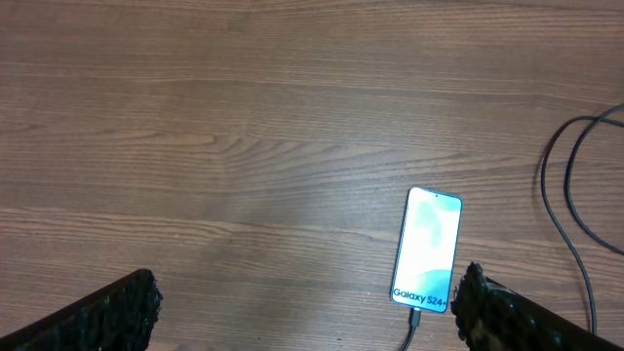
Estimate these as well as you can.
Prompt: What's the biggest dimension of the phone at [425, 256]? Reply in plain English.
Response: close to 158 mm

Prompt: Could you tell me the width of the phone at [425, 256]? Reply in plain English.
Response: 75 mm or so.

